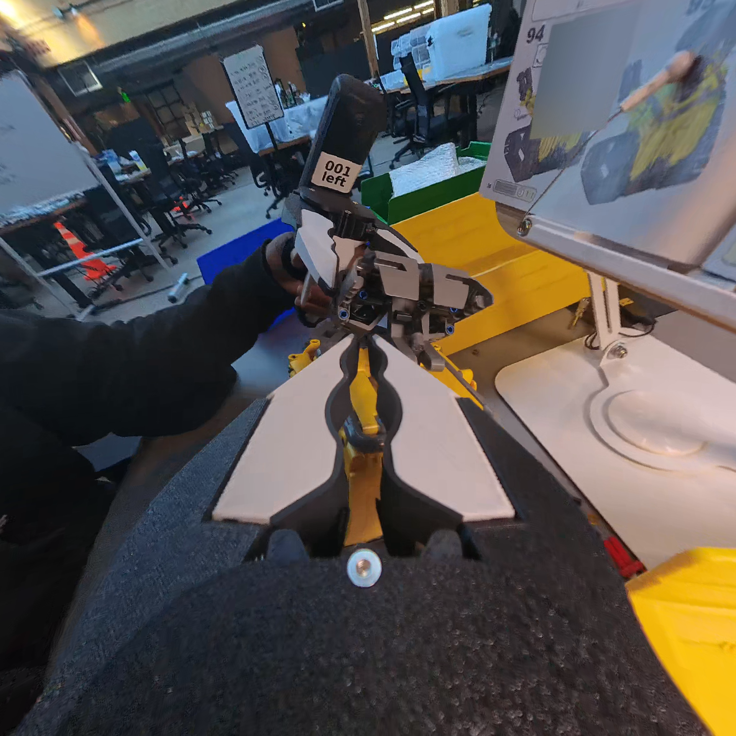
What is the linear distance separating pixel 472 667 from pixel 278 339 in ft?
1.653

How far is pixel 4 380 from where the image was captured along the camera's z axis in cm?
29.1

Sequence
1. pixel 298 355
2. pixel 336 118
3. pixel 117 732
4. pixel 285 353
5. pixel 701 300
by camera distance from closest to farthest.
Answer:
pixel 117 732 < pixel 701 300 < pixel 298 355 < pixel 336 118 < pixel 285 353

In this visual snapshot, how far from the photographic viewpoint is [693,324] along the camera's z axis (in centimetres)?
32.2

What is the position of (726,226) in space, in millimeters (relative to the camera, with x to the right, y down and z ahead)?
(153, -60, 131)

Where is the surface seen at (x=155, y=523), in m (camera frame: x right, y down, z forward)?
(-0.042, 0.031, 0.062)

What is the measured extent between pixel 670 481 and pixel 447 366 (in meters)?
0.192

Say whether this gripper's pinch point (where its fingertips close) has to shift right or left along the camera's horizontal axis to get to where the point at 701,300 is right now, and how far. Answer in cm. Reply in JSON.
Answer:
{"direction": "right", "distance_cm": 14.2}

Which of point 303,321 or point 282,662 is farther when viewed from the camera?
point 303,321

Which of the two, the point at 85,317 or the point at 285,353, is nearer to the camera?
the point at 285,353

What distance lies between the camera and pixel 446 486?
0.069m

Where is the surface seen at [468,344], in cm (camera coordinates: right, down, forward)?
(12.3, -2.9, 37.6)

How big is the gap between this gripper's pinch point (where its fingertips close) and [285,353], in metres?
0.347

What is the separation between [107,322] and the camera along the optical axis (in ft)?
8.904

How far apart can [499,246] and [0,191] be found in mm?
3332

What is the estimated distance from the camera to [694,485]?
0.220m

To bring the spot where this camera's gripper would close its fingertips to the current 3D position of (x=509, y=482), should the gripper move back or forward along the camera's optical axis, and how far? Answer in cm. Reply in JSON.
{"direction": "back", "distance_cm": 8.3}

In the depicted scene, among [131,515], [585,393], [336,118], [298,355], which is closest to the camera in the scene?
[298,355]

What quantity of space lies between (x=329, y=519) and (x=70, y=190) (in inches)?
130.34

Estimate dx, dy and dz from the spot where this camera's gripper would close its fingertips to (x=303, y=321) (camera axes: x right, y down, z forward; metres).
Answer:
(-0.069, -0.036, 0.179)

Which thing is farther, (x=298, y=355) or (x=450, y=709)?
(x=298, y=355)

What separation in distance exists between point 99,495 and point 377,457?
37.0 cm

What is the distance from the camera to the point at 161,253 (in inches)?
148.39

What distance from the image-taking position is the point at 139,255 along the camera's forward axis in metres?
3.476

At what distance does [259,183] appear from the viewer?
12.561 feet

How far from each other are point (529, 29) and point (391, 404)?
28.3 centimetres

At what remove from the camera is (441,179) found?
1.986 ft
